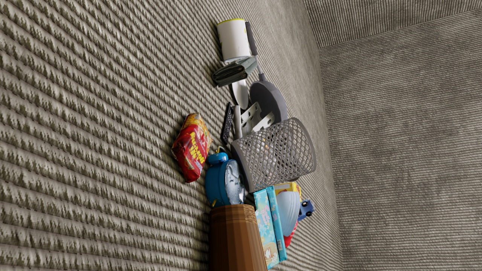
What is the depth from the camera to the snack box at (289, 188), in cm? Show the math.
Edges: (273, 185), (301, 192)
Real size across the view ~ 10.7 cm
Apparent size = sqrt((301 - 273)**2 + (192 - 185)**2) = 29 px
Focal length ~ 350 px
Distance = focal length * real size / apparent size = 350 * 10.7 / 29 = 129.1 cm
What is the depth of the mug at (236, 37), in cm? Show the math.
Edges: (229, 19), (237, 59)
Real size across the view ~ 11.9 cm
Apparent size = sqrt((237 - 229)**2 + (59 - 19)**2) = 41 px
Distance = focal length * real size / apparent size = 350 * 11.9 / 41 = 101.6 cm
